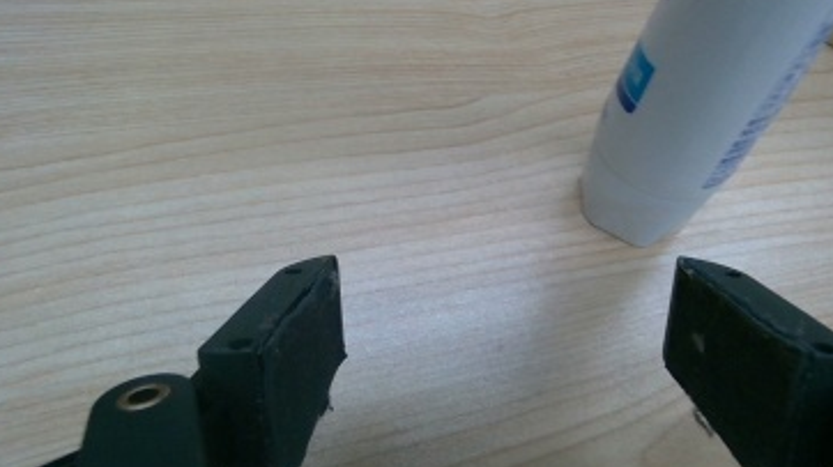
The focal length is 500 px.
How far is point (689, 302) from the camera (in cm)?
8.9
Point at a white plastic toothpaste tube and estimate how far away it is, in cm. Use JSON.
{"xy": [732, 35], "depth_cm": 9.6}
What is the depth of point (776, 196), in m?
0.168
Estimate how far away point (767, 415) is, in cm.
7.1
